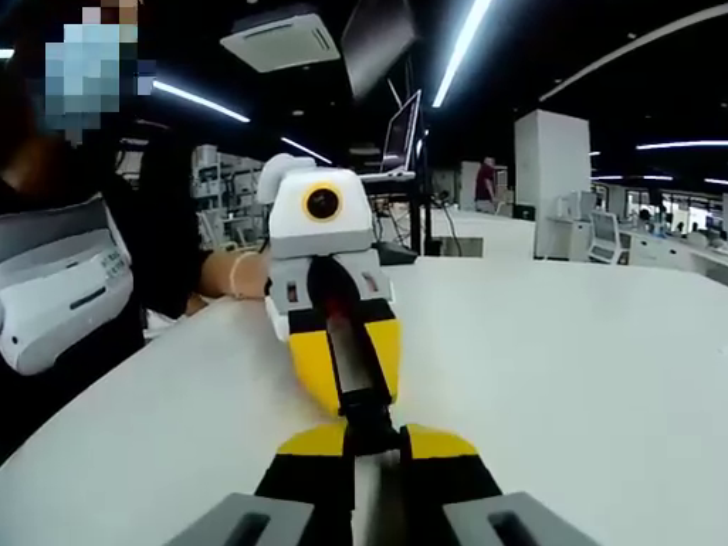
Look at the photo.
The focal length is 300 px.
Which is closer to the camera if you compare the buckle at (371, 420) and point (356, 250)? the buckle at (371, 420)
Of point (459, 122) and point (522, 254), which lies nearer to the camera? point (522, 254)
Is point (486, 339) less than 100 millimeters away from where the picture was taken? nope
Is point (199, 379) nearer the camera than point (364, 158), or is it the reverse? point (199, 379)
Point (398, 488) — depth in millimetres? approximately 100 millimeters
